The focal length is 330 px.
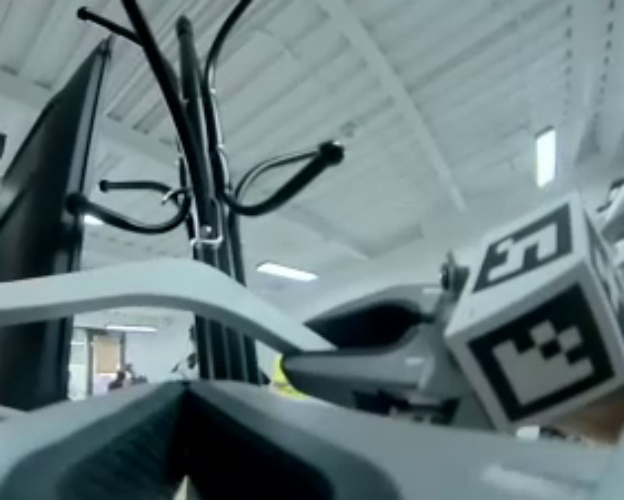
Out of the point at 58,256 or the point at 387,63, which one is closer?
the point at 58,256

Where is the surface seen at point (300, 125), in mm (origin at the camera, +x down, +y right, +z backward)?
(-871, -44, -2350)

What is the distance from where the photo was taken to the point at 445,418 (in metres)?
0.181

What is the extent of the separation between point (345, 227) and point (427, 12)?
269.1 cm

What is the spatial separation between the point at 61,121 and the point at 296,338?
336mm

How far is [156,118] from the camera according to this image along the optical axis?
185.1 cm

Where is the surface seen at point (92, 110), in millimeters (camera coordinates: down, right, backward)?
(-156, -229, -291)

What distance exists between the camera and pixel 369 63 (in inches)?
70.02

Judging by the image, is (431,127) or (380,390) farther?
(431,127)

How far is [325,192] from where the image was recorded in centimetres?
330.8

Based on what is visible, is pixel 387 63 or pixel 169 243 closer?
pixel 387 63

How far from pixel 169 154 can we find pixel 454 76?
2078 millimetres

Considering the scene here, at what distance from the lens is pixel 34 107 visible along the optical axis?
4.151 feet

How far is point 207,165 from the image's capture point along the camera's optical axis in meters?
0.305

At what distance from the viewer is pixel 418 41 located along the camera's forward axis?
1.936 metres

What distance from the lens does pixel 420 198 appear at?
157.43 inches

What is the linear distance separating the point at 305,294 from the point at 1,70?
4472 millimetres

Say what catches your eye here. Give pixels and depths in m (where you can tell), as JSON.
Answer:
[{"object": "rack", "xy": [200, 118], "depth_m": 0.334}, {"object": "hanger", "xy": [65, 298]}]
